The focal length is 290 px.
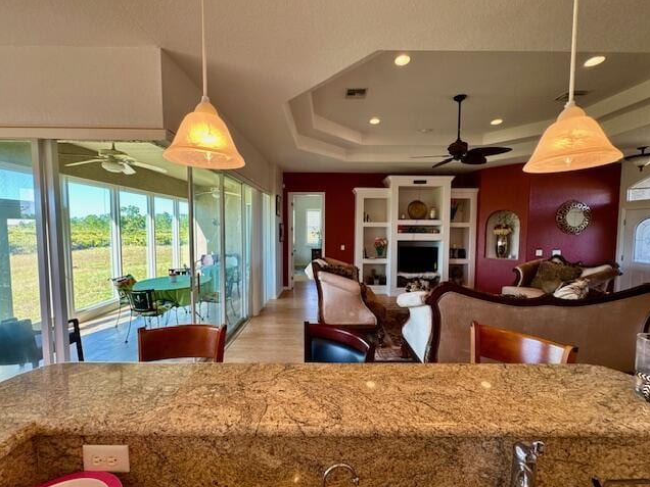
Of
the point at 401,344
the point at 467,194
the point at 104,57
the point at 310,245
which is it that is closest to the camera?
the point at 104,57

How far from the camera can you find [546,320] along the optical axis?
2.33 meters

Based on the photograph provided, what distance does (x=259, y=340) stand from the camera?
3.82 m

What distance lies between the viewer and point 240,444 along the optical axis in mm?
719

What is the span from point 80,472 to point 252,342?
10.3 feet

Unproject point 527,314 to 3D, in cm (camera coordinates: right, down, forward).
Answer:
(162, 57, 233)

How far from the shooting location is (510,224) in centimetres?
588

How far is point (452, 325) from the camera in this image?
241 cm

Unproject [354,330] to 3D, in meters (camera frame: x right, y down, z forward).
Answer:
(0.37, 1.09, 3.65)

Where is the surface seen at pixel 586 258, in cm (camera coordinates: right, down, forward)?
(493, 29, 550)

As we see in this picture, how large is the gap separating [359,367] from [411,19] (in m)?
1.90

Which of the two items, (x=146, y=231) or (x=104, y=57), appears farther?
(x=146, y=231)

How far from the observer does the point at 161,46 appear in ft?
6.37

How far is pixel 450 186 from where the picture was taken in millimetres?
6057

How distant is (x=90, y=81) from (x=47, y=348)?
6.33 feet

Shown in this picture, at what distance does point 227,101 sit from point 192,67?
2.15 feet

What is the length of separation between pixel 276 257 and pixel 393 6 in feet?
16.2

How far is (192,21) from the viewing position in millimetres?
1703

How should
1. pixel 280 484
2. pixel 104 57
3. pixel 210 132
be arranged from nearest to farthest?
pixel 280 484, pixel 210 132, pixel 104 57

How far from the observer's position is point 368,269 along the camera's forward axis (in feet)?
22.3

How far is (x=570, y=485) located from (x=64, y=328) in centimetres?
292

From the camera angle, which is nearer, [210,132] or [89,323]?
[210,132]

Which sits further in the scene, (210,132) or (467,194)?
(467,194)
